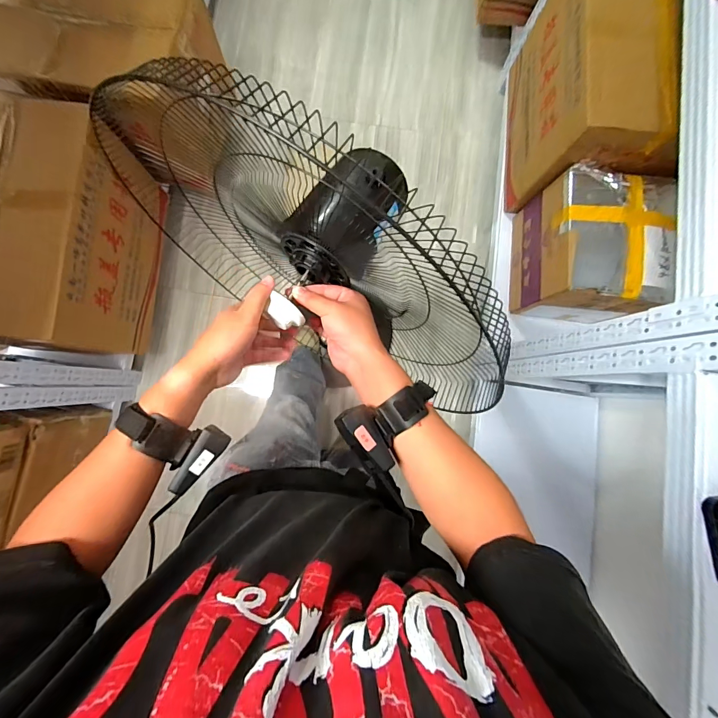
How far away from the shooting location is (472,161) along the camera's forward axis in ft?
4.920

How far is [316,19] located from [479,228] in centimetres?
111.9

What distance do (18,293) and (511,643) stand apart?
1173 millimetres

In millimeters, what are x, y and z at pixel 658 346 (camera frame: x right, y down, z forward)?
(464, -25, 632)

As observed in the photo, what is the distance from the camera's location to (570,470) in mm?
1340

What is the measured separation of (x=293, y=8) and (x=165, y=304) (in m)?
1.384

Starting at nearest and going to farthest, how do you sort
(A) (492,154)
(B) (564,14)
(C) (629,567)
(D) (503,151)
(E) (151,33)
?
(E) (151,33) → (B) (564,14) → (C) (629,567) → (D) (503,151) → (A) (492,154)

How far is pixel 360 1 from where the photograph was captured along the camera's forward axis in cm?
161.1

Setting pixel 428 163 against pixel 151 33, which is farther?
pixel 428 163

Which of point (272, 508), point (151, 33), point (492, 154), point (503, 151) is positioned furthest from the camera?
point (492, 154)

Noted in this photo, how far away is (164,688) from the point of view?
0.659 ft

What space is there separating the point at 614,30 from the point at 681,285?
29.58 inches

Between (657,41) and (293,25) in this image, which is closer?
(657,41)

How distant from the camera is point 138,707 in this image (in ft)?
0.628

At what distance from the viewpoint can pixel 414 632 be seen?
0.805ft

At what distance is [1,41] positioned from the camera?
2.923 ft

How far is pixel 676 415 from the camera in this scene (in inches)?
23.17

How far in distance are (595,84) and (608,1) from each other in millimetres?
230

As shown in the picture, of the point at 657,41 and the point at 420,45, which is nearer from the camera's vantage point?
the point at 657,41

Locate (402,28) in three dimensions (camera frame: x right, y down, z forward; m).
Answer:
(0.180, -1.412, 1.542)

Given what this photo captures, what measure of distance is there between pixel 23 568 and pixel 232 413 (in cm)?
115.6

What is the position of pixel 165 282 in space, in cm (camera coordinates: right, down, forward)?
(-73.5, -29.4, 137.6)

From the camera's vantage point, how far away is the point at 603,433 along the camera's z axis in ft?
4.262
